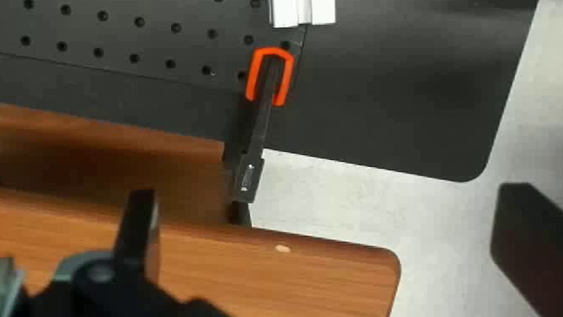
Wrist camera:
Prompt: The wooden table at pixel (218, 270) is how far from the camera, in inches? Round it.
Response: 19

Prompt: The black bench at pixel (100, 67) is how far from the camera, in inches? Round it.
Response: 17

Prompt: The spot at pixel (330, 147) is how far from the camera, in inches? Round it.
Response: 18

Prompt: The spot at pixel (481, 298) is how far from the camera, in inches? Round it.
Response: 56

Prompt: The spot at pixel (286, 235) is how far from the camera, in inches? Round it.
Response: 19

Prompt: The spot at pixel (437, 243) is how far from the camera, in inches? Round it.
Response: 54

